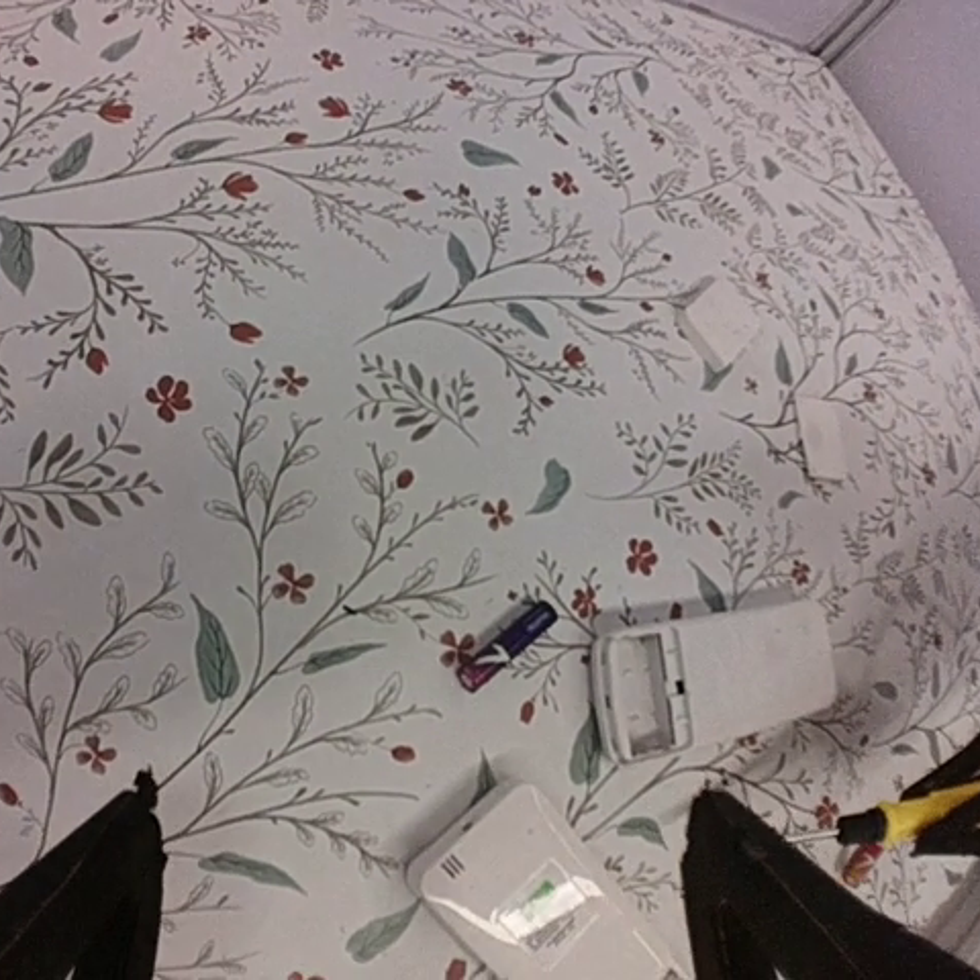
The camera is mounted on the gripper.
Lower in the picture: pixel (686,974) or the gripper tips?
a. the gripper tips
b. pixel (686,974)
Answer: b.
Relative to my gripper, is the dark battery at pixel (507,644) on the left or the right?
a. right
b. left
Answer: a.
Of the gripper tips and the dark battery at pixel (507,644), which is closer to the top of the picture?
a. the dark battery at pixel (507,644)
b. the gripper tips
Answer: a.
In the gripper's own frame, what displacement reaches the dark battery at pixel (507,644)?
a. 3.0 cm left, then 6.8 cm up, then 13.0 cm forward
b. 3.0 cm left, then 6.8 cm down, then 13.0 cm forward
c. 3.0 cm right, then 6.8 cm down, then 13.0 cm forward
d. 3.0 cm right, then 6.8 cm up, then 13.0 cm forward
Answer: c.
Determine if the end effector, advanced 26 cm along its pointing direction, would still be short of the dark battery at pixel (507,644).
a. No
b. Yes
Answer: a.
